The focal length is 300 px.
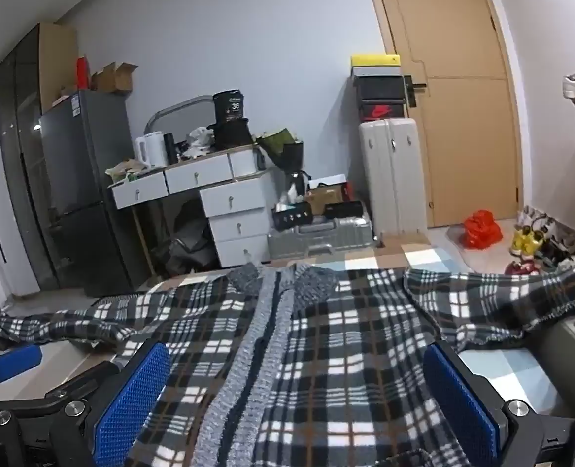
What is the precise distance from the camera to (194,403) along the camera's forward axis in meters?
0.28

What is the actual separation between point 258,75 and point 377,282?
5.196 ft

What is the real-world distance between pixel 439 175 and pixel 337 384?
173.3cm

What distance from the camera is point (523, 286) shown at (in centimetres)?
27.2

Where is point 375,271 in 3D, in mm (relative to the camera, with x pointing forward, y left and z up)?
(474, -141, -61)

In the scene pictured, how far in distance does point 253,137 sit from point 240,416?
155.4cm

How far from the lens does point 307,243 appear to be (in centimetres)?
124.5

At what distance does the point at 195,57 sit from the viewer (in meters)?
1.62

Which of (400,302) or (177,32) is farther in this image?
(177,32)

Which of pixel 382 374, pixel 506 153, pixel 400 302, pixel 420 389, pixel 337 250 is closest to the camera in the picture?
pixel 420 389

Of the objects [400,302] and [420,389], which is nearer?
[420,389]

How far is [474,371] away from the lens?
0.24 metres

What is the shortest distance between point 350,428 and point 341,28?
1.88 m

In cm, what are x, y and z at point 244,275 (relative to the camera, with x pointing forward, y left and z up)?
(52.1, 7.5, -7.3)

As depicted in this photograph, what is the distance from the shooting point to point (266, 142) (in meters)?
1.50

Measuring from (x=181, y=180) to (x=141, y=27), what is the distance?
1275mm

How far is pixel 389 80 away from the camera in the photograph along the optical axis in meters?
1.28

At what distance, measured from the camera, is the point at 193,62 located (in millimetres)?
1636

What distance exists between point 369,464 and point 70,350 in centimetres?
45.4

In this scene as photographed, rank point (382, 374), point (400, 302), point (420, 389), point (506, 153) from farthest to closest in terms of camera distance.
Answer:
point (506, 153) → point (400, 302) → point (382, 374) → point (420, 389)

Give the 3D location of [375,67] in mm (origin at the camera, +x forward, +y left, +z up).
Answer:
(1259, -412, 801)

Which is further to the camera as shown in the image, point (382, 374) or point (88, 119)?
point (88, 119)

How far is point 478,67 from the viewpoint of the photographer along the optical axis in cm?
140.4
